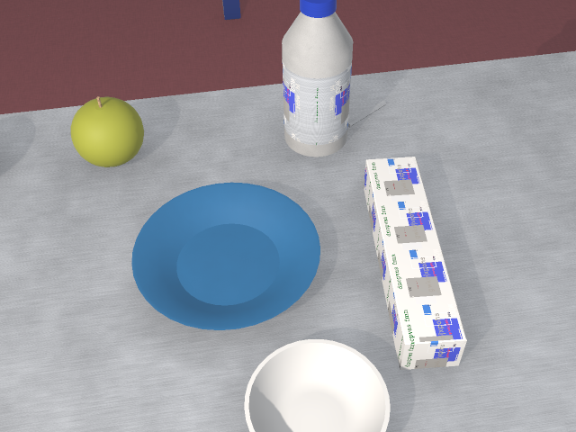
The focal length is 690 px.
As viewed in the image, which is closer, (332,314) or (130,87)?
(332,314)

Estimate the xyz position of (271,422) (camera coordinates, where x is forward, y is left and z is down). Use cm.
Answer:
(46.4, 1.1, 13.9)

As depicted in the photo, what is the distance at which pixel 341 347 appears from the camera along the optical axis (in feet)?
1.57

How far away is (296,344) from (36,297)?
0.708ft

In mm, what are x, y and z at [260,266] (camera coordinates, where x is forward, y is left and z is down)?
(556, 22, 41)

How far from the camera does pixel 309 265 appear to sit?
53.8cm

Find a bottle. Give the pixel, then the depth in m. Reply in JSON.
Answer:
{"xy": [317, 79], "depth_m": 0.579}

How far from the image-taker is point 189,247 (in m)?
0.57

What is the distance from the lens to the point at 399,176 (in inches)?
22.66

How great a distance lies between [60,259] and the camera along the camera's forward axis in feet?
1.87

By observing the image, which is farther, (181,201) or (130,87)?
(130,87)

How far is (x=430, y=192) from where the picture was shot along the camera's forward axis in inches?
24.14

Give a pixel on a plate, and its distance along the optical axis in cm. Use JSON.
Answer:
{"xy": [226, 256], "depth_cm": 56.4}

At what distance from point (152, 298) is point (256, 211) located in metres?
0.12

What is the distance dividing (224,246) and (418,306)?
0.17 m

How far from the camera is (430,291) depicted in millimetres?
498

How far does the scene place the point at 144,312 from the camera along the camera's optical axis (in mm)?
534

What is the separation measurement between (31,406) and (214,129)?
30.9cm

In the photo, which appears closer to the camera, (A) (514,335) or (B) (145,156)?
(A) (514,335)
